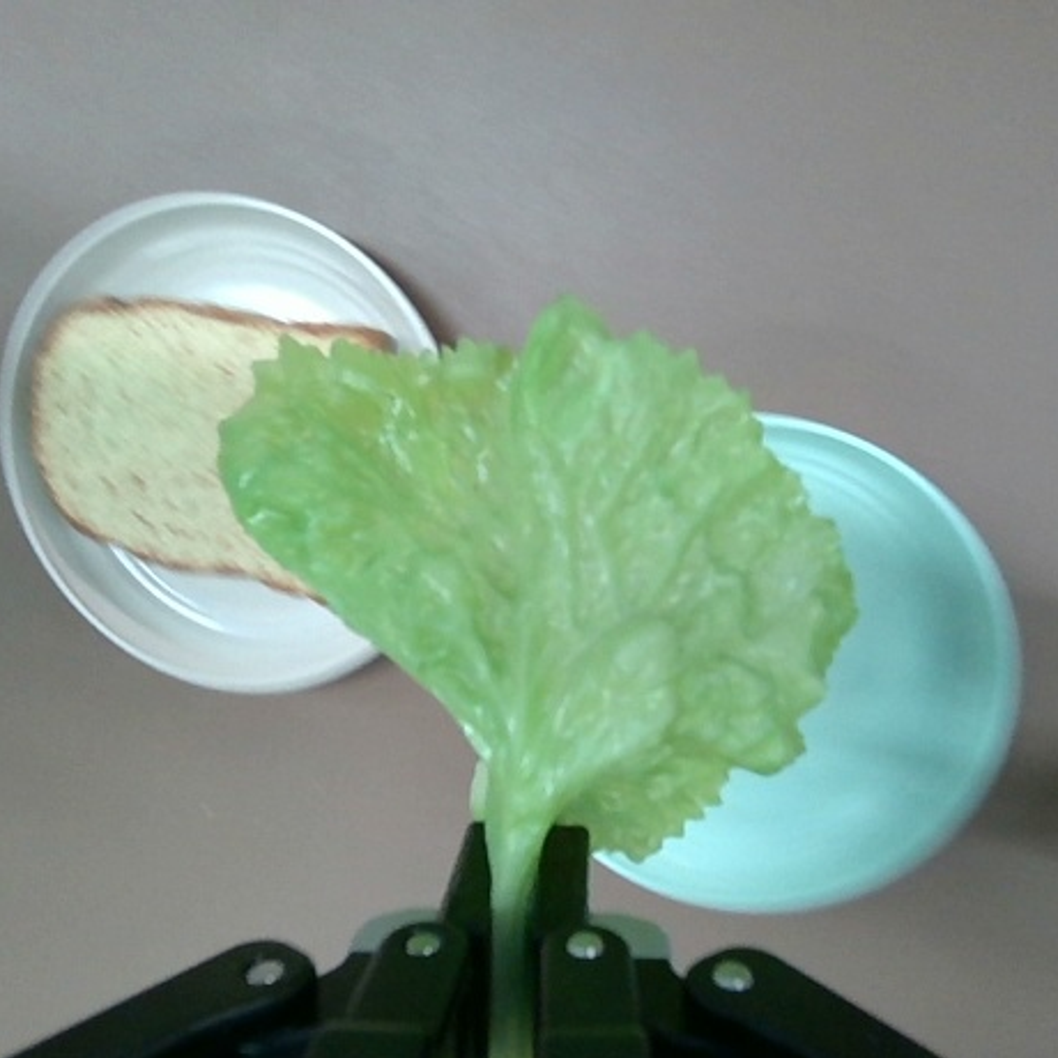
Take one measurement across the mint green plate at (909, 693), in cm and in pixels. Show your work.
Actual size ≈ 18.5 cm
Edges: (764, 912), (924, 476)
Size in the image = √((924 - 764)² + (912 - 476)²) = 464 px
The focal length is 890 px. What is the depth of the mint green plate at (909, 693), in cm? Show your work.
Distance from the camera = focal length × actual size / size in the image = 890 × 18.5 / 464 = 35.5 cm
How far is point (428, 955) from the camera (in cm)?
11.5
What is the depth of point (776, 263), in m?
0.34
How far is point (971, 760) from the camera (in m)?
0.34
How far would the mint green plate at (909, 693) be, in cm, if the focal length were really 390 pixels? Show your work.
Distance from the camera = focal length × actual size / size in the image = 390 × 18.5 / 464 = 15.5 cm
